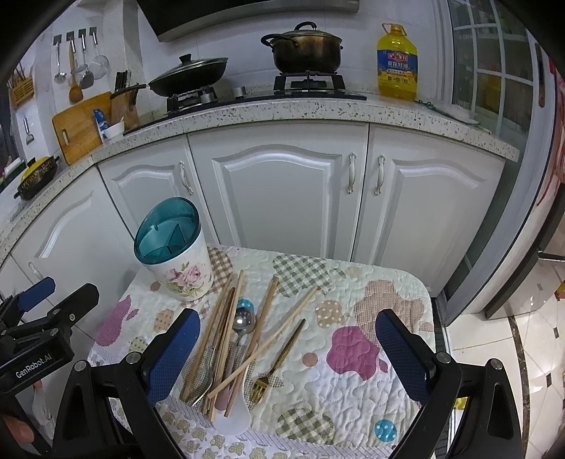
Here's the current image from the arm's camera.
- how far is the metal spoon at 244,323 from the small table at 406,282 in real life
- 28.2 cm
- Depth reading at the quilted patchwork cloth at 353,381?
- 23.7 cm
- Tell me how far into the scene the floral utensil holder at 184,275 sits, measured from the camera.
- 30.1 cm
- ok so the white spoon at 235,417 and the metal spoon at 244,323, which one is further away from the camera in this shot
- the metal spoon
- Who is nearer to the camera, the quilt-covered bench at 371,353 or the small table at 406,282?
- the quilt-covered bench
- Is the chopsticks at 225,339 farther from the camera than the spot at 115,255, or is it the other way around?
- the spot at 115,255
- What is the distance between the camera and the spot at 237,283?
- 35.1 cm
